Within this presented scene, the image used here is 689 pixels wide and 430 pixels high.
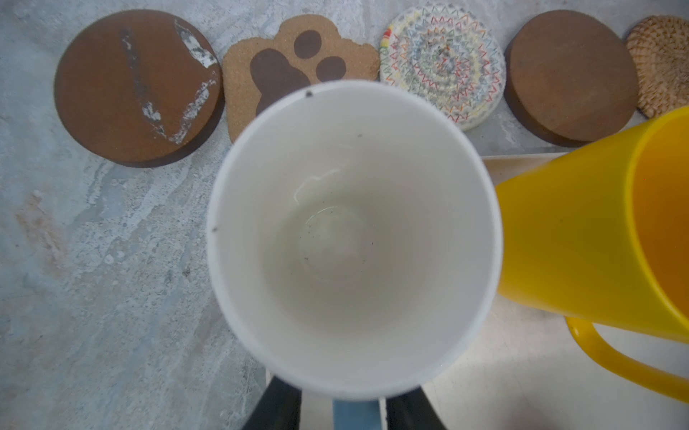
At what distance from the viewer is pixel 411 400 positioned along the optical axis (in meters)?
0.067

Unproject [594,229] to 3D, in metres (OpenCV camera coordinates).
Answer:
(0.094, 0.003, 0.088)

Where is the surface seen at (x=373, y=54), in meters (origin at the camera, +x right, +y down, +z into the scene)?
(0.026, -0.121, 0.188)

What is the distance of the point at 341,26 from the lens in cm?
19.8

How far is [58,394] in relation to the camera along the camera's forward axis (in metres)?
0.149

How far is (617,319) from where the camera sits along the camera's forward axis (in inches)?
3.80

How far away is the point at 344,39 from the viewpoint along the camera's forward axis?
0.618 feet

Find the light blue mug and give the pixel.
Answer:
(354, 238)

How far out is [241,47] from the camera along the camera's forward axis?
182 millimetres

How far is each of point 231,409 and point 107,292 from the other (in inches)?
4.26

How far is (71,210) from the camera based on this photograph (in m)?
0.164

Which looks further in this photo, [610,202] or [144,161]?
[144,161]

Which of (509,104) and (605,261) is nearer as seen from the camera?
(605,261)

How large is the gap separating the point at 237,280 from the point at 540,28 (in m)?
0.283

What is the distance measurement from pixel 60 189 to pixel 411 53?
270mm

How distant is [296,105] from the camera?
0.210ft

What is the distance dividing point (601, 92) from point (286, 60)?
0.250 metres

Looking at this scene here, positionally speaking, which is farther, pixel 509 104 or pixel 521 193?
pixel 509 104
